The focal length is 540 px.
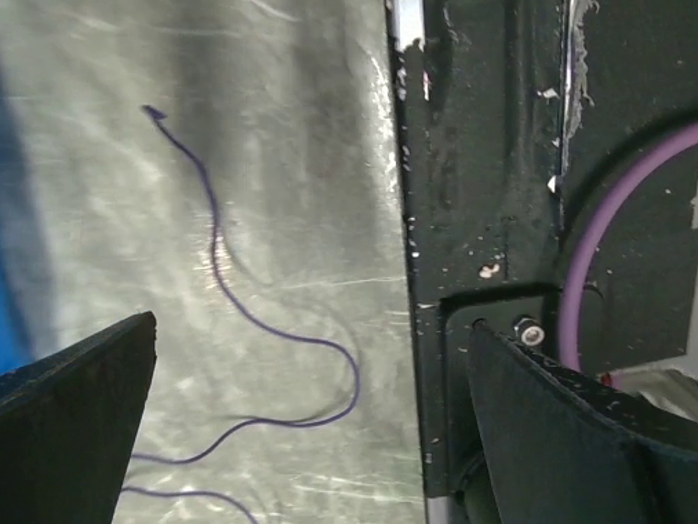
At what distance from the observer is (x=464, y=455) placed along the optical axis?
264mm

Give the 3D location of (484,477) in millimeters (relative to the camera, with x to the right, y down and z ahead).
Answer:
(63, 101, 252)

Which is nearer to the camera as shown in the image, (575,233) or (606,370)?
(575,233)

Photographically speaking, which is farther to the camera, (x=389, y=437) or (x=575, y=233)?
(x=389, y=437)

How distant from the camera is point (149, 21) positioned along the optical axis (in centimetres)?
18.1

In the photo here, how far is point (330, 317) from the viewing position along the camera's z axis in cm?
23.5

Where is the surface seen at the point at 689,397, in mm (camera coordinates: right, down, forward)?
(167, 67, 268)

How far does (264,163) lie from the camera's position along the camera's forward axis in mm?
205

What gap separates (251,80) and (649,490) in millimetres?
173

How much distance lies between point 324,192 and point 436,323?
7.8 cm

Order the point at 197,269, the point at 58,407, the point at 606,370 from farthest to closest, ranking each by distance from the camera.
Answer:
the point at 606,370, the point at 197,269, the point at 58,407

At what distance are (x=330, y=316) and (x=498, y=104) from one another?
0.358 feet

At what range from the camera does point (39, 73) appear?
184 millimetres

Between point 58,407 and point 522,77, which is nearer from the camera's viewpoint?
point 58,407

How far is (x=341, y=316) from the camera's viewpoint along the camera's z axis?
0.235 metres

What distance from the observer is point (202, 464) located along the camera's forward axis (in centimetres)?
26.0

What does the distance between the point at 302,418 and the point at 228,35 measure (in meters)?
0.169

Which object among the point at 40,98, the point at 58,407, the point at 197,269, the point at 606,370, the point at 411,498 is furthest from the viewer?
the point at 411,498

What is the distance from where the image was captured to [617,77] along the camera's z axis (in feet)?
0.660

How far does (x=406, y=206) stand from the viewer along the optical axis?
21.7 cm

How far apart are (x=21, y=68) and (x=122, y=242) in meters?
0.070

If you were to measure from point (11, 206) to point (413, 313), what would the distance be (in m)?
0.167

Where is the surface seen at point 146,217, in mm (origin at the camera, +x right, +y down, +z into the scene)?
(-79, -18, 208)
